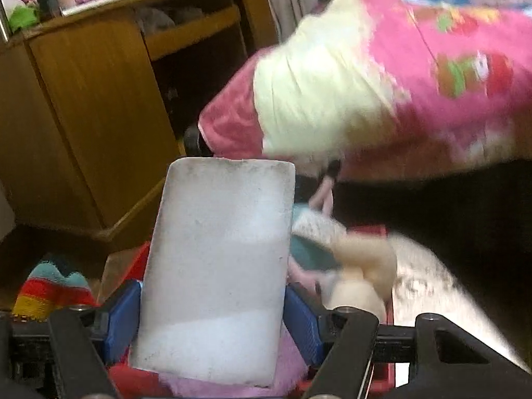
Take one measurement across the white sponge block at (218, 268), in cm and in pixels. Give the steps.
Actual size ≈ 5.1 cm
Edge pixels: (148, 259), (285, 277)
Size in the image = sqrt((285 - 148)^2 + (277 - 259)^2) = 138 px
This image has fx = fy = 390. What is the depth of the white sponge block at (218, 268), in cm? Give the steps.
Distance = focal length * actual size / size in the image = 390 * 5.1 / 138 = 14.4 cm
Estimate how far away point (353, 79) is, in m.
0.446
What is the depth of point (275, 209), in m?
0.144
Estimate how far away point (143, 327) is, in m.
0.131
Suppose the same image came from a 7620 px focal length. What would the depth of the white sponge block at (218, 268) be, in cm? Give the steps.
Distance = focal length * actual size / size in the image = 7620 * 5.1 / 138 = 281.6 cm
